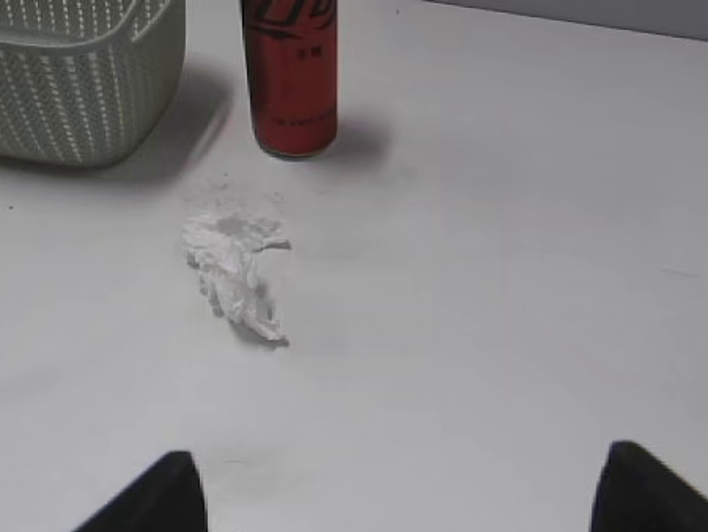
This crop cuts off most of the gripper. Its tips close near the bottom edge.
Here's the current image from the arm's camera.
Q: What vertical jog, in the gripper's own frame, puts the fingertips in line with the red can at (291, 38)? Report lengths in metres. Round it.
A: 0.05 m up
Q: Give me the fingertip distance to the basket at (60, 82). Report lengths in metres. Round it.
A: 0.37 m
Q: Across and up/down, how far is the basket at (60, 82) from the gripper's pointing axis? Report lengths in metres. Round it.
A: 0.17 m left; 0.03 m up
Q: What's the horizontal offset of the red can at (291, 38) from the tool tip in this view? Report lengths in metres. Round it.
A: 0.05 m left
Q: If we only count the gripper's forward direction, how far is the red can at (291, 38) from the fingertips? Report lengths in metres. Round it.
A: 0.36 m
